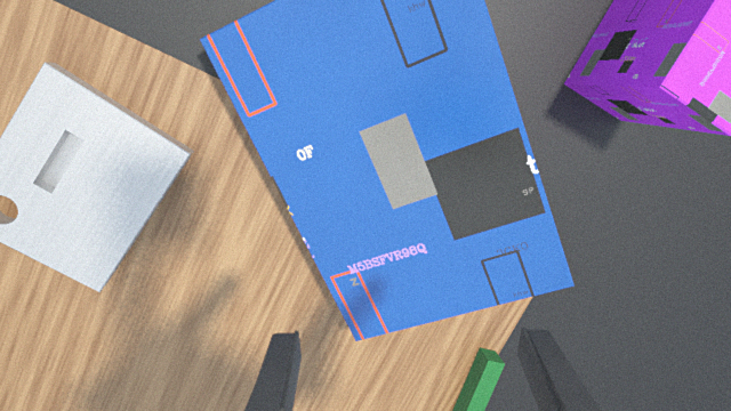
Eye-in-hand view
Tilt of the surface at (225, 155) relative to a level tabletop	0°
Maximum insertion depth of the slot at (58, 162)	0.3 inches
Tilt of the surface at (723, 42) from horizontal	0°
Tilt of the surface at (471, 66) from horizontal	19°
